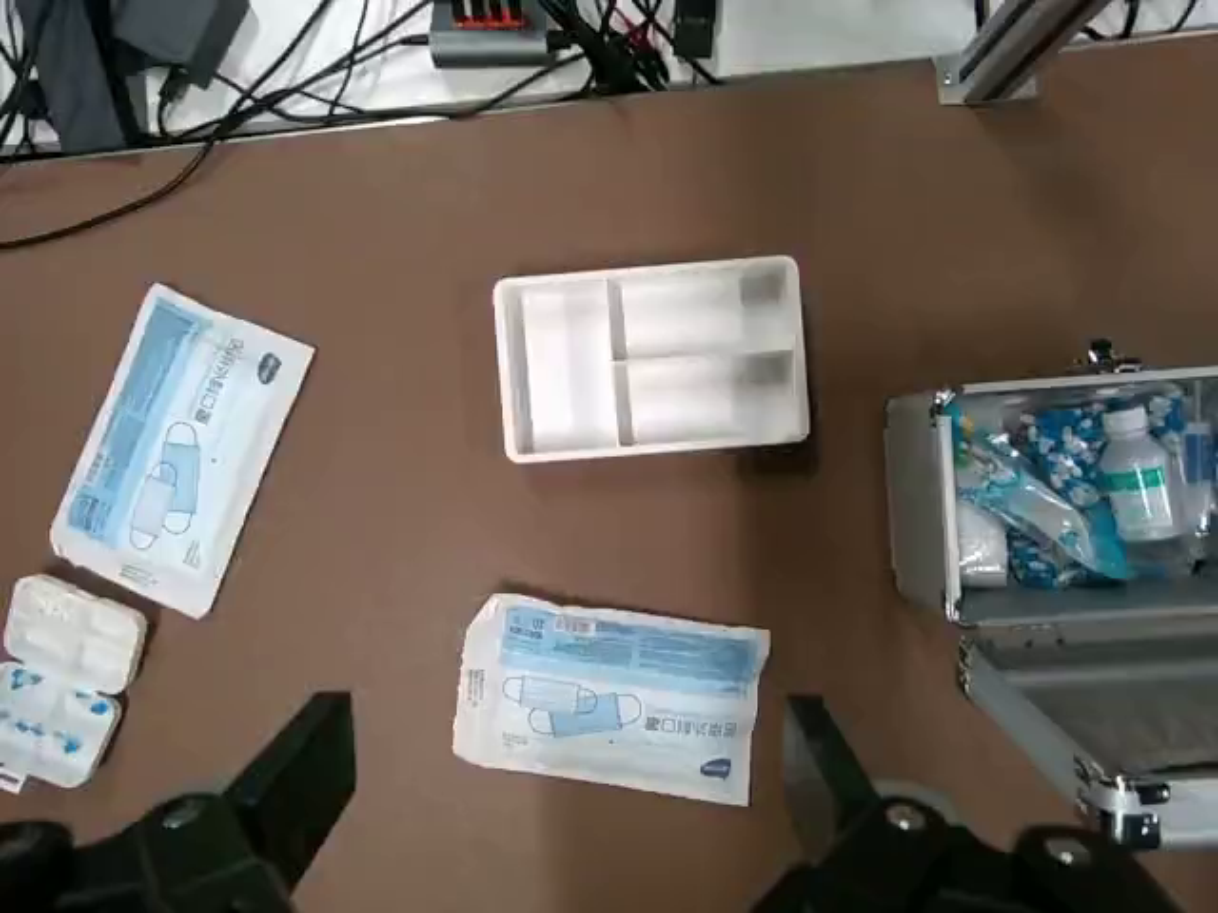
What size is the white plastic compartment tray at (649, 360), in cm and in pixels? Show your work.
Physical size ≈ 23.5 cm
Opposite edges: (499, 371), (803, 348)
Size in pixels = sqrt((803 - 499)^2 + (371 - 348)^2) = 305 px
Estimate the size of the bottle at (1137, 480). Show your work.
Physical size ≈ 9.9 cm
Opposite edges: (1122, 409), (1151, 541)
Size in pixels = sqrt((1151 - 1122)^2 + (541 - 409)^2) = 135 px
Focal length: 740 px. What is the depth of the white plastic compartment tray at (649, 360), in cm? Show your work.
Distance = focal length * physical size / size in pixels = 740 * 23.5 / 305 = 57.0 cm
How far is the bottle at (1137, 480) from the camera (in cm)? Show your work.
Distance = focal length * physical size / size in pixels = 740 * 9.9 / 135 = 54.3 cm
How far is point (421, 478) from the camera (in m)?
0.61
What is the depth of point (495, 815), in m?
0.61
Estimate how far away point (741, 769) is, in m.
0.60
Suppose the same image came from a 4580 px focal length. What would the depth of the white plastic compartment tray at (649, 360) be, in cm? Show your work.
Distance = focal length * physical size / size in pixels = 4580 * 23.5 / 305 = 352.9 cm
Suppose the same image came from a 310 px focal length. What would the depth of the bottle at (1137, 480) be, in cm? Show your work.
Distance = focal length * physical size / size in pixels = 310 * 9.9 / 135 = 22.7 cm
